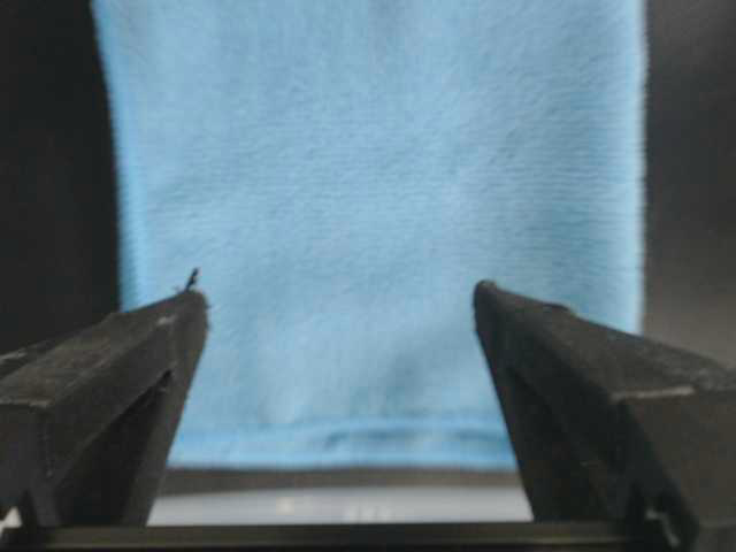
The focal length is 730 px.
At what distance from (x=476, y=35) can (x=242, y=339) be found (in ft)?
0.37

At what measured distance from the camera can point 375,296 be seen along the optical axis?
0.710 feet

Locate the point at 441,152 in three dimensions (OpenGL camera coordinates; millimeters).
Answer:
(25, 34, -208)

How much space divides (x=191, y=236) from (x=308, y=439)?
2.85 inches

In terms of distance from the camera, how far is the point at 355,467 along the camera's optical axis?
233 millimetres

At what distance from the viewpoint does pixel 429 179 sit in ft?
0.69

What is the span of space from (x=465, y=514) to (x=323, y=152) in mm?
122

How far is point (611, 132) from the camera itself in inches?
8.20

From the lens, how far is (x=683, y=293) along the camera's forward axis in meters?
0.22

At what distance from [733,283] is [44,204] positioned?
0.21 meters

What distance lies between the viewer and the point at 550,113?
20.6cm

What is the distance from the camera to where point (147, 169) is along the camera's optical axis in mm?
215

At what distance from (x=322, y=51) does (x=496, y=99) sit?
0.05m

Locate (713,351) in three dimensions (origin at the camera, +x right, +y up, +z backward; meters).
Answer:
(0.110, -0.025, -0.224)

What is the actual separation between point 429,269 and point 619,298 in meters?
0.06

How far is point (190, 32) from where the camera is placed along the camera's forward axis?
8.14 inches

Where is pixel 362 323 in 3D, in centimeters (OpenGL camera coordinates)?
(0.2, -1.6, -21.8)

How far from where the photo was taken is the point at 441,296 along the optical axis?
215 millimetres
